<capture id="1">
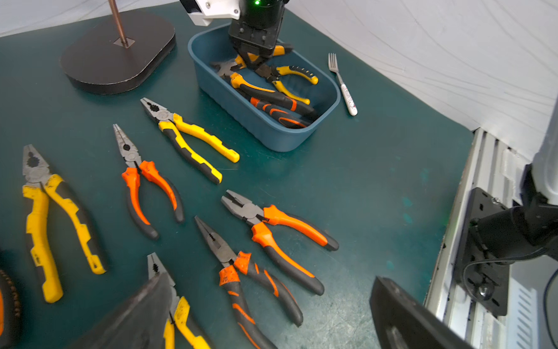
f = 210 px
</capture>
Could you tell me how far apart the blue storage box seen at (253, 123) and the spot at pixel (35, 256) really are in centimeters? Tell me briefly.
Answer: roughly 27.1 centimeters
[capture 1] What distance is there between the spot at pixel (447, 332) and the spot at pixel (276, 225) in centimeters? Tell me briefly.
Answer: approx 23.1 centimeters
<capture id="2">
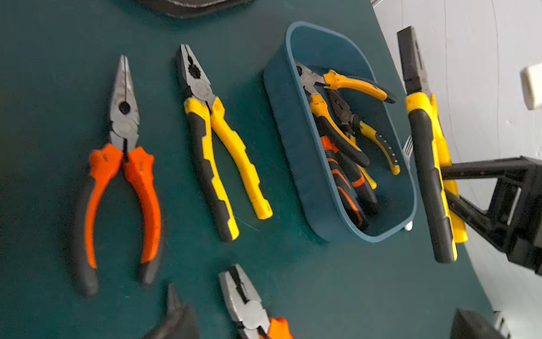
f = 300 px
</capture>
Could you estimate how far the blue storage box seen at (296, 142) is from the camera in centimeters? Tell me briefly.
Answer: 31.9 centimeters, roughly.
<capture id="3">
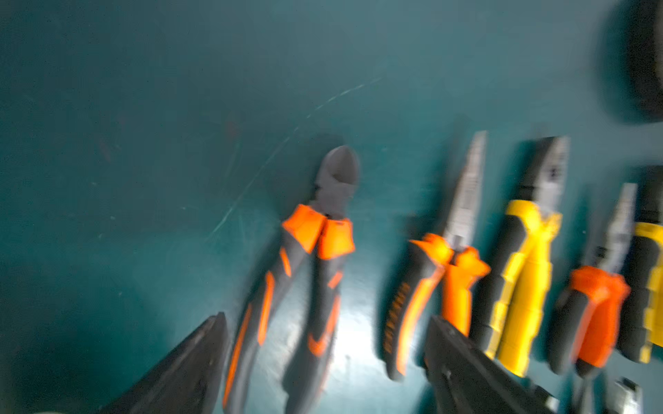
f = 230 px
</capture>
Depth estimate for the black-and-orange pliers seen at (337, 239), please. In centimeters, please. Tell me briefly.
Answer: 13.5 centimeters, roughly.
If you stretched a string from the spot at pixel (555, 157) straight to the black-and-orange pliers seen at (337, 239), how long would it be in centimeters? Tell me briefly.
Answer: Somewhere around 17.5 centimeters.
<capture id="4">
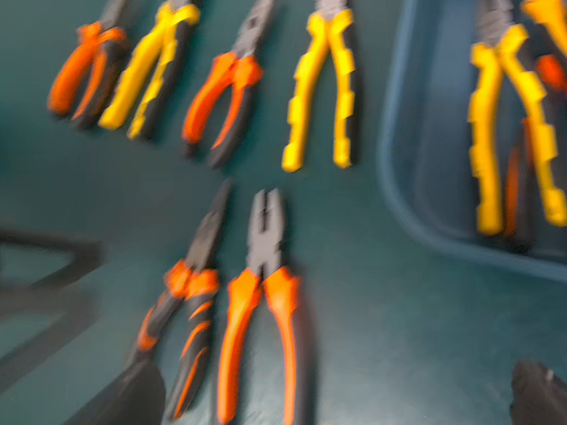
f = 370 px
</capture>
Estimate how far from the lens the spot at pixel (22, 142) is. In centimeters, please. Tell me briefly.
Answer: Looks like 41.2 centimeters.
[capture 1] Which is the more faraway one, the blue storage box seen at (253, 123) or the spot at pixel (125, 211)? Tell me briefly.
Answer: The blue storage box seen at (253, 123) is farther.
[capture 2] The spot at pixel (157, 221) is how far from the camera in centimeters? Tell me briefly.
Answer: Looks like 23.1 centimeters.
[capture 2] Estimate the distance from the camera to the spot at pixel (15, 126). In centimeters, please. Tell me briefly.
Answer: Somewhere near 22.1 centimeters.
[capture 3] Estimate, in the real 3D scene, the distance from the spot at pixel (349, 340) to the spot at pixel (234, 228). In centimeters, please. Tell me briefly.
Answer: Estimated: 10.6 centimeters.
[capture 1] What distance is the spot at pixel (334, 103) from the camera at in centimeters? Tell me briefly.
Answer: 33.9 centimeters.
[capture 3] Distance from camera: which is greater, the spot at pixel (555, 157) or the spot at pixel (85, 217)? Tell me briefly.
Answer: It's the spot at pixel (555, 157).
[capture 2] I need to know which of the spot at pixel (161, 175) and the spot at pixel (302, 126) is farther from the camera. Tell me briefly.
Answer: My answer is the spot at pixel (302, 126).
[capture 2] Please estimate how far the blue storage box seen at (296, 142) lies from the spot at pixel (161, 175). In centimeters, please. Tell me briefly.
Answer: My estimate is 13.1 centimeters.
